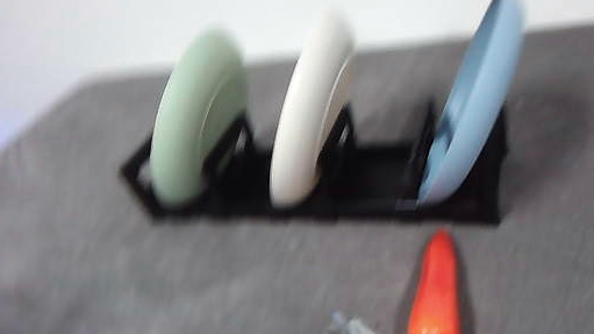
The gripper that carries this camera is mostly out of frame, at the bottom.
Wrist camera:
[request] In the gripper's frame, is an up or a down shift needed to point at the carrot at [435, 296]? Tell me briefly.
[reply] Move down.
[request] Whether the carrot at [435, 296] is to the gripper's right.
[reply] Yes.
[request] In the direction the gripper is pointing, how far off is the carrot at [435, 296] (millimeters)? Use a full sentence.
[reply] The along-axis distance from the fingertips to the carrot at [435, 296] works out to 241 millimeters.
